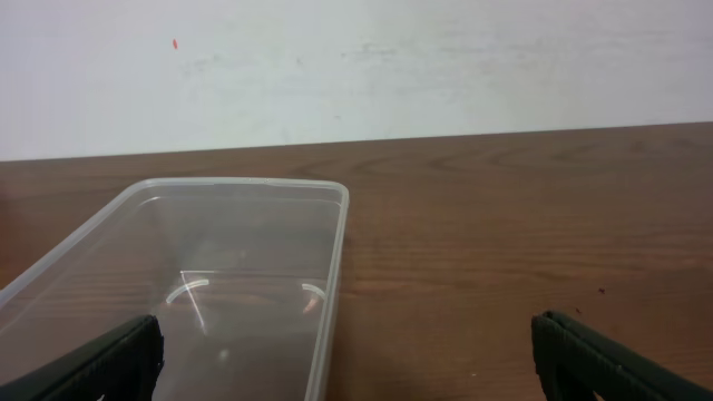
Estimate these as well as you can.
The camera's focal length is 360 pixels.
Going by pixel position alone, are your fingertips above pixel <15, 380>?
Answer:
yes
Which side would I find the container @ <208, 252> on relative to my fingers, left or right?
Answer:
left
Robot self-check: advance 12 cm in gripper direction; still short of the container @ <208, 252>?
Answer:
yes
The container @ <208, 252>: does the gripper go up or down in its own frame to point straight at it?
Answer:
down
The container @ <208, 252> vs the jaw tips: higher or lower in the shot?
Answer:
higher
